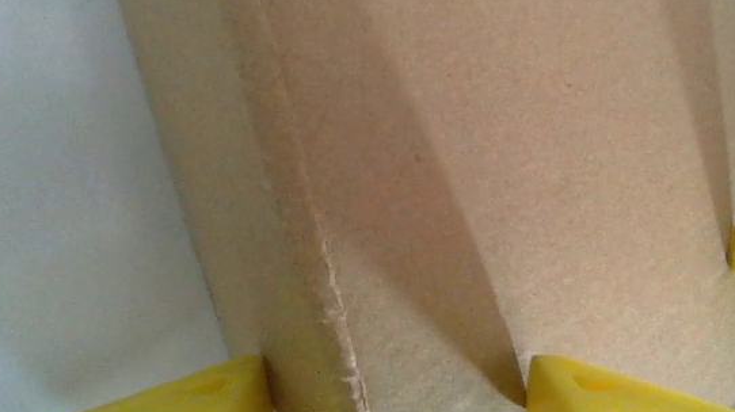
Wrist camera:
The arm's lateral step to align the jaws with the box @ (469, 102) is 0.4 in to the right.
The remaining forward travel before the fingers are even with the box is 0.4 in.
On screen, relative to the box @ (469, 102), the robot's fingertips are lower.
